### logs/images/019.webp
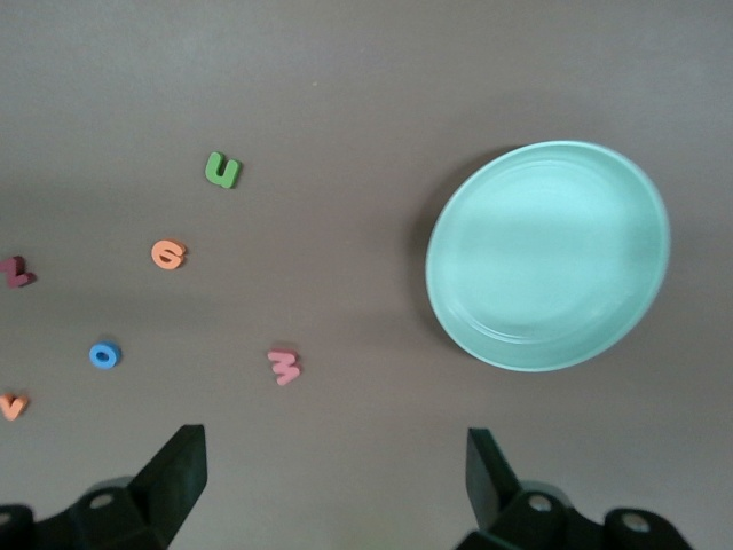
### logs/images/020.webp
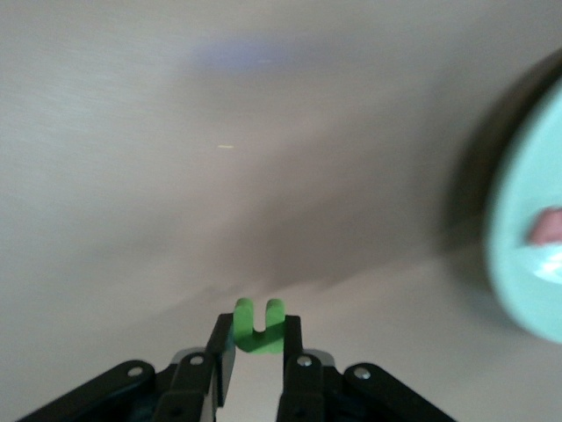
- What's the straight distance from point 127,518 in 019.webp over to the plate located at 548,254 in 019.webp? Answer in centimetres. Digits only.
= 36
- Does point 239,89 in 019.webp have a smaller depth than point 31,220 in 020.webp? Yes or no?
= No.
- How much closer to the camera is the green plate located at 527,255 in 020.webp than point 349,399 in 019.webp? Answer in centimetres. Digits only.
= 23
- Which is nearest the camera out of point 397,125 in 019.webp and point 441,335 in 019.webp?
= point 397,125 in 019.webp
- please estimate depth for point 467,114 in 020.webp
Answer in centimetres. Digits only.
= 18
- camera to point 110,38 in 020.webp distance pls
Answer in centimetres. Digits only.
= 15
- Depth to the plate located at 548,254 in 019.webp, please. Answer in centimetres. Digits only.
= 38
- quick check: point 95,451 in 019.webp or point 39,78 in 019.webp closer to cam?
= point 39,78 in 019.webp
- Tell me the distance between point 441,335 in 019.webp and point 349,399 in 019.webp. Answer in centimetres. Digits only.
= 11
